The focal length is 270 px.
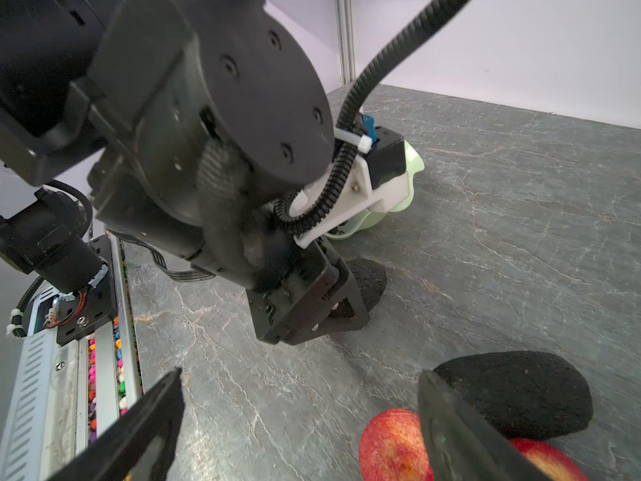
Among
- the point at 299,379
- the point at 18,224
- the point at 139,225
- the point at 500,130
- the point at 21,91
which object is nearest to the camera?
the point at 21,91

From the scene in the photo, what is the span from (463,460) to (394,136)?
157mm

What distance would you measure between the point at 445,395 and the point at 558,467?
0.140 metres

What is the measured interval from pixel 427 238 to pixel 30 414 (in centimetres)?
47.9

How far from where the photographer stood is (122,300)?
356 mm

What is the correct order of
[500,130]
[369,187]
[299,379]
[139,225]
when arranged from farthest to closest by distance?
[500,130] > [299,379] > [369,187] > [139,225]

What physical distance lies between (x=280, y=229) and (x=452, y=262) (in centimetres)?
22.7

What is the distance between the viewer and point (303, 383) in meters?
0.252

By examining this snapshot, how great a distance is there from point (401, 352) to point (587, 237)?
236 mm

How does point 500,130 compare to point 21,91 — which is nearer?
point 21,91

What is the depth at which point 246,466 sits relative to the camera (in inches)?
8.50

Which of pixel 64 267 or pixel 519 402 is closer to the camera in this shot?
pixel 519 402

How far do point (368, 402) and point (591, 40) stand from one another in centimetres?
58.4

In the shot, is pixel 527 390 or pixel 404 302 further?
pixel 404 302

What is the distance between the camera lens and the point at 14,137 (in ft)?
0.286

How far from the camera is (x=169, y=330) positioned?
313mm

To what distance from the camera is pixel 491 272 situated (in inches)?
11.82

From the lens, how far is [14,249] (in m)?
0.287

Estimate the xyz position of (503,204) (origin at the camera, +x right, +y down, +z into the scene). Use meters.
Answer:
(0.230, -0.043, 0.363)

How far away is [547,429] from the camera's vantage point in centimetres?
18.2

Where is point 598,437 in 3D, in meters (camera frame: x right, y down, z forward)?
(0.187, 0.125, 0.204)

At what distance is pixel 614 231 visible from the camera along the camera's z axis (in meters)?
0.311

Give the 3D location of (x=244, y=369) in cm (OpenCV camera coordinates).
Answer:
(-7.7, 12.0, 26.9)
